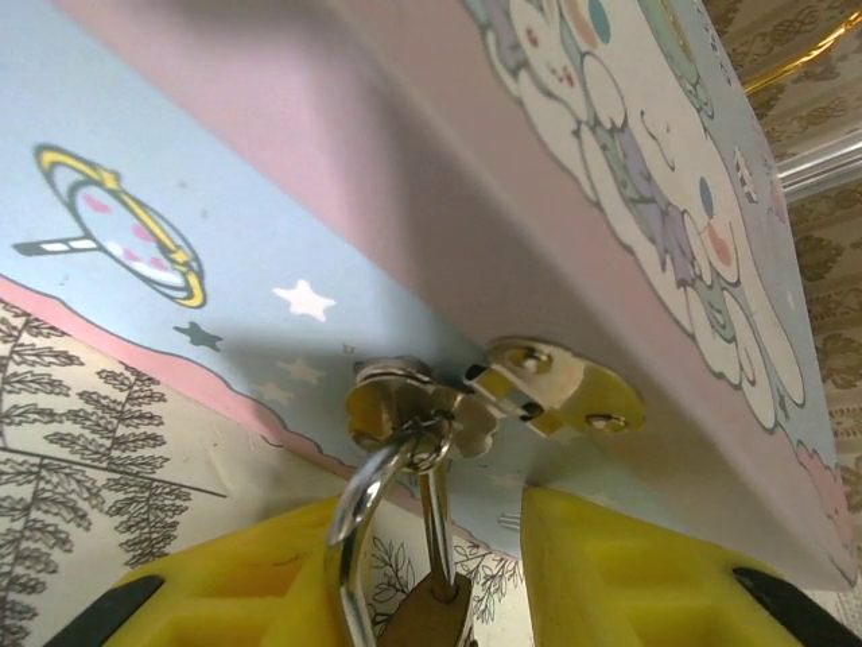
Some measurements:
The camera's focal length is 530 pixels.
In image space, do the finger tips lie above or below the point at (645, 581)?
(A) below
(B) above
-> (B)
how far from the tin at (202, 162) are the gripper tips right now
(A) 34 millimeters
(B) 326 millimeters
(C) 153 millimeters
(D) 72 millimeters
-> (D)
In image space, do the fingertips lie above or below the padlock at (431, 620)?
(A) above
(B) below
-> (A)
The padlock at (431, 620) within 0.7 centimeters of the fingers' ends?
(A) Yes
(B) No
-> (B)
